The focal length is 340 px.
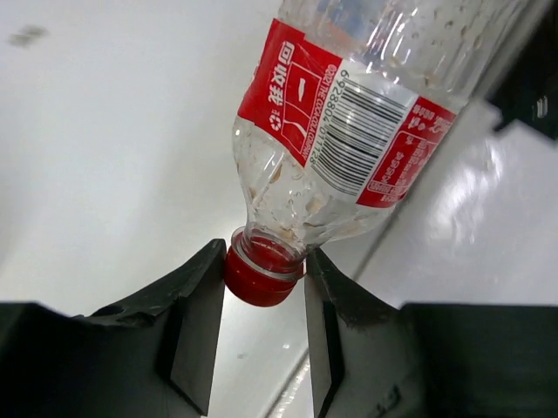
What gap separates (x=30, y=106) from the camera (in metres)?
0.333

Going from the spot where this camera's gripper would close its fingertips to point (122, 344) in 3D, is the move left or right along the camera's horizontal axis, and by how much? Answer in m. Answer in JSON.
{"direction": "left", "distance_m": 0.018}

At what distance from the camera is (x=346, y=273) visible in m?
0.303

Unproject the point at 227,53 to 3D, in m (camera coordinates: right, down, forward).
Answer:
(-0.049, -0.153, 0.328)

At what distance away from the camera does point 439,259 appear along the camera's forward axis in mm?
297

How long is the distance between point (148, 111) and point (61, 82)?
0.095 metres

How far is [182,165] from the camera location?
0.320 meters

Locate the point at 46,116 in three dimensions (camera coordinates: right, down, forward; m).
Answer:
(-0.227, -0.094, 0.331)

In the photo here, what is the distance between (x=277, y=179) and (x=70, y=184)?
279mm

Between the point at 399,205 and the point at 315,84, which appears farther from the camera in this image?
the point at 399,205

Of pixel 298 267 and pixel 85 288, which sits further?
pixel 85 288

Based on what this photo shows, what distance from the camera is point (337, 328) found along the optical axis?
0.062 m

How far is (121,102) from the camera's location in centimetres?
32.9

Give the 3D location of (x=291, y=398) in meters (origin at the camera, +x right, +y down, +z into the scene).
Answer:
(0.011, 0.161, 0.294)

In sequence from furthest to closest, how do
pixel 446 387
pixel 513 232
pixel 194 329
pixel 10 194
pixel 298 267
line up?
pixel 10 194
pixel 513 232
pixel 298 267
pixel 194 329
pixel 446 387

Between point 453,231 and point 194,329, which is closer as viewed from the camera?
point 194,329

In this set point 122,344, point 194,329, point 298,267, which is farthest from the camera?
point 298,267

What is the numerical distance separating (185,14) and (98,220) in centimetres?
21.8

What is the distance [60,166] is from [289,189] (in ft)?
0.968

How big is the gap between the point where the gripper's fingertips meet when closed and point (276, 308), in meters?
0.169

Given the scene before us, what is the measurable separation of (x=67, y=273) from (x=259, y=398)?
209 mm

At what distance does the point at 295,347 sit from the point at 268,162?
0.723ft

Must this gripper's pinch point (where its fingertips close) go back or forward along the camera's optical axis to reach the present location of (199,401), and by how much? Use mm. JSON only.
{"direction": "back", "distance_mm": 48}

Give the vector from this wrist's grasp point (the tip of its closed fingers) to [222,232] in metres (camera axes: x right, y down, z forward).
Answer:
(-0.045, 0.001, 0.163)

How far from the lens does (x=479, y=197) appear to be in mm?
300

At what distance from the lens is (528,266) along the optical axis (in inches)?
11.56

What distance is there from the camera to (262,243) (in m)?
0.140
